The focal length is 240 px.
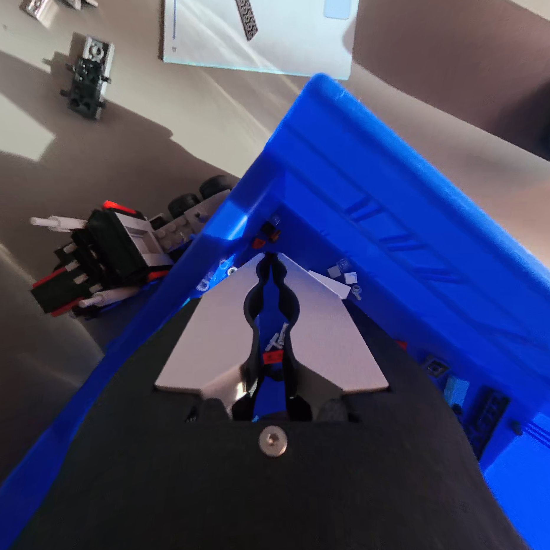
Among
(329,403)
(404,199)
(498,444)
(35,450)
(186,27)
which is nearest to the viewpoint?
(329,403)

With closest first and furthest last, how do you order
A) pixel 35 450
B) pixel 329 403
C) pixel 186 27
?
pixel 329 403
pixel 35 450
pixel 186 27

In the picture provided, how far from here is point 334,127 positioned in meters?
0.08

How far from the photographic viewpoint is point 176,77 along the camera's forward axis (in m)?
0.16

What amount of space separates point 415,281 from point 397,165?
0.08 metres

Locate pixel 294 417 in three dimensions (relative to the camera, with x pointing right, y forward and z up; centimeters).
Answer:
(1.5, 17.4, -10.5)

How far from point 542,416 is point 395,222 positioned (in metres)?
0.22

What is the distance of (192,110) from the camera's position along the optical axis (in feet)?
0.54

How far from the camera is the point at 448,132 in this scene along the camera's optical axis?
17.1 centimetres

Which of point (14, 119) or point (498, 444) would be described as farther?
point (498, 444)

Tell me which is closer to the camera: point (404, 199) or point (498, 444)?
point (404, 199)

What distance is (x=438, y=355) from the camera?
180 millimetres

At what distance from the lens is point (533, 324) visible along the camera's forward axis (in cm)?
9.6

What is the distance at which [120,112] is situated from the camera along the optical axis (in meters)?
0.17

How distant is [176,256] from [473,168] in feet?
0.72

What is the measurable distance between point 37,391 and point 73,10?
26.9 centimetres

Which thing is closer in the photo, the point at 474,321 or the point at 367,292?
the point at 474,321

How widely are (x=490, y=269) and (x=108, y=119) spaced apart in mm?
233

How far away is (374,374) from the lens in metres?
0.07

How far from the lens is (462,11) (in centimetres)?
16.3

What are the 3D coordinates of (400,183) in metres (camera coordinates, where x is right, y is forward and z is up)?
(0.042, 0.080, 0.031)

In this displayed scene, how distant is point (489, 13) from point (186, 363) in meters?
0.28

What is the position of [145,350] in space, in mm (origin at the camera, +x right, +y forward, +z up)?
(-40, 73, -24)
